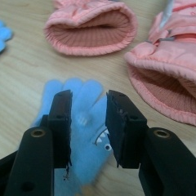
1. The spot at pixel column 59, row 28 is how far from the small blue knitted glove at column 90, row 122? Measure in centimetres. Tell me briefly.
They're about 10.4 centimeters apart.
2. Need depth of the spot at pixel column 73, row 57 from the camera. Measure in centimetres. Tell me briefly.
Approximately 20.9 centimeters.
3. Which would the camera see as farther away: the spot at pixel column 131, row 126 or the spot at pixel column 113, row 18? Tell me briefly.
The spot at pixel column 113, row 18 sits farther back.
4. I need to know: is the spot at pixel column 4, row 112 nearer the camera than the spot at pixel column 52, row 80 is? (yes/no)
yes
